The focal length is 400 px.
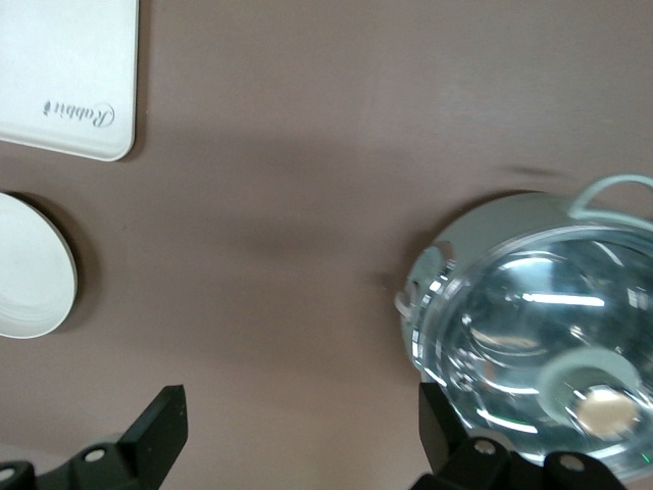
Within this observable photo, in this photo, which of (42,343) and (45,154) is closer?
(45,154)

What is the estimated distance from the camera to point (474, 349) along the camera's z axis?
368 millimetres

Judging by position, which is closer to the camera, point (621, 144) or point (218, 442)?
point (621, 144)

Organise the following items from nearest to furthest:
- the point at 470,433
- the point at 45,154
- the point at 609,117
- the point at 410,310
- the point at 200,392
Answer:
the point at 470,433 < the point at 410,310 < the point at 609,117 < the point at 45,154 < the point at 200,392

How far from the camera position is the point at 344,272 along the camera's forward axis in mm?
465

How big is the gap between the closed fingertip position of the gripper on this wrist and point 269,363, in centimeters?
36.9

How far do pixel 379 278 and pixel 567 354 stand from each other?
0.703ft

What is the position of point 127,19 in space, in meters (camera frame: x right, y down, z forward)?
(-0.214, -0.240, 0.414)

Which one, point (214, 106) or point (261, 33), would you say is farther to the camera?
point (214, 106)

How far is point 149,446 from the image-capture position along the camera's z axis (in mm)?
119

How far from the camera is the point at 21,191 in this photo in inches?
19.38

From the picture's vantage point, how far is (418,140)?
41.3 cm

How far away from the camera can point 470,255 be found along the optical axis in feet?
1.055

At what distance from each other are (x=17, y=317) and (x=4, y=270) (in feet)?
0.222

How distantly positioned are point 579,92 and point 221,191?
0.385 m

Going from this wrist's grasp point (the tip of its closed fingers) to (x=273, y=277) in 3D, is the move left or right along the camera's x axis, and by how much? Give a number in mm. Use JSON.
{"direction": "left", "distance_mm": 56}

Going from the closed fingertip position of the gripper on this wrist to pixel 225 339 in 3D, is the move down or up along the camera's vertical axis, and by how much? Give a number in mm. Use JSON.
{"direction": "down", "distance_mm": 61}

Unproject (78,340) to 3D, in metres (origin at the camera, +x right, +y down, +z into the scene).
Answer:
(-0.351, 0.131, 0.547)

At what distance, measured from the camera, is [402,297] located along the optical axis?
386 millimetres

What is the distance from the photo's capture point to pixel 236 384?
531mm

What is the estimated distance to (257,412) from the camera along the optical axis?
539mm

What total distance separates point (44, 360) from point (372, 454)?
487mm

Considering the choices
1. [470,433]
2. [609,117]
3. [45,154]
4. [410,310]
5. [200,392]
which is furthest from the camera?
[200,392]

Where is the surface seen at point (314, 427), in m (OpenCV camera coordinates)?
(-0.019, 0.245, 0.533)

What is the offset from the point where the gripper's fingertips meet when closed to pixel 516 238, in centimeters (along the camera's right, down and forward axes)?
(15.3, -6.6, 13.5)

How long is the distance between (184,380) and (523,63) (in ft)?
1.819

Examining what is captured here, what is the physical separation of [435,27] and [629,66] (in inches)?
7.29
